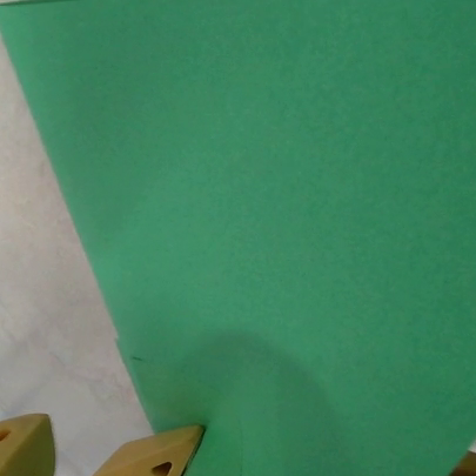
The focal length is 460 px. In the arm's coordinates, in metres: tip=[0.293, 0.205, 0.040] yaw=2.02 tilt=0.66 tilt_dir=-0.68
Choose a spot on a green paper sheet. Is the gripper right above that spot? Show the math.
Green paper sheet: at (312, 182)
Where the gripper would land: (259, 342)
Error right in the image ≈ 0.010 m
Error up in the image ≈ 0.054 m
Image right, in the arm's axes = (cos(yaw), sin(yaw)) = (cos(2.02), sin(2.02)) = (-0.434, 0.901)
Image up, in the arm's axes = (-sin(yaw), cos(yaw)) = (-0.901, -0.434)
Move = error right × image right + error up × image up = 0.010 × (-0.434, 0.901) + 0.054 × (-0.901, -0.434) = (-0.053, -0.014) m
Goal = tip + move = (0.293, 0.205) + (-0.053, -0.014) = (0.240, 0.191) m
Distance to move = √((-0.053)² + (-0.014)²) = 0.055 m
Lined up (within 0.02 m)? 0.055 ≥ 0.02, so no
